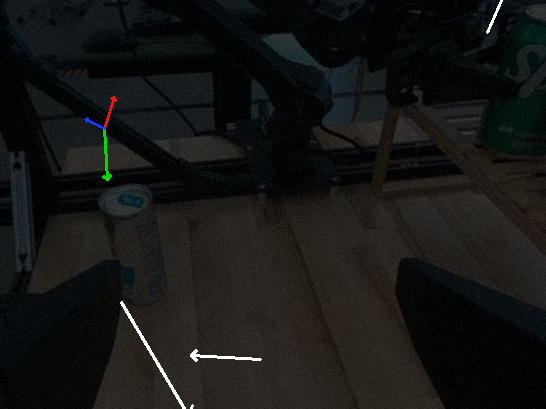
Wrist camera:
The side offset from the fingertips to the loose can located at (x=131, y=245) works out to 10.1 cm to the left.
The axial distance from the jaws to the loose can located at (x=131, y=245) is 29.8 cm.
